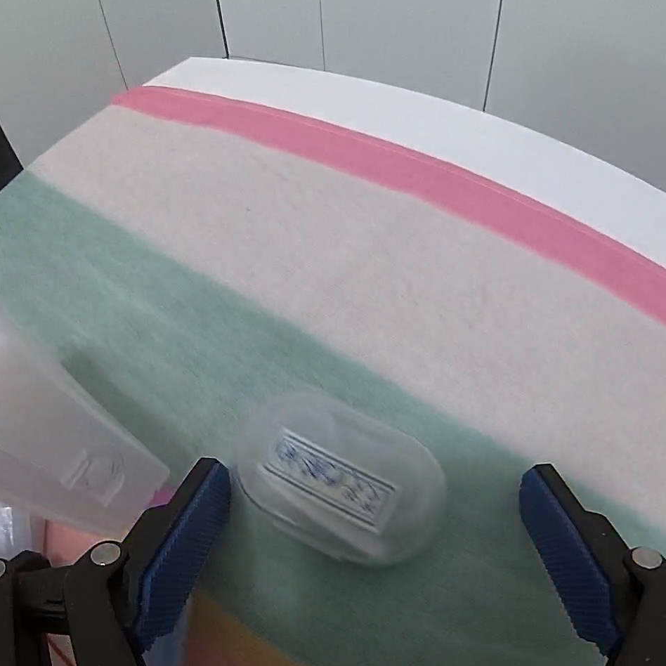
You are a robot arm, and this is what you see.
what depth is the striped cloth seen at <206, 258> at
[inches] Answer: 6.4 in.
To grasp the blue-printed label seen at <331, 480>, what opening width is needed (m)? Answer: 0.013 m.
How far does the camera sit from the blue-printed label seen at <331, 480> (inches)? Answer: 4.3 in.
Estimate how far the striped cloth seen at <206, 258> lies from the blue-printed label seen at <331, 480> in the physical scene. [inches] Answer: 4.1 in.
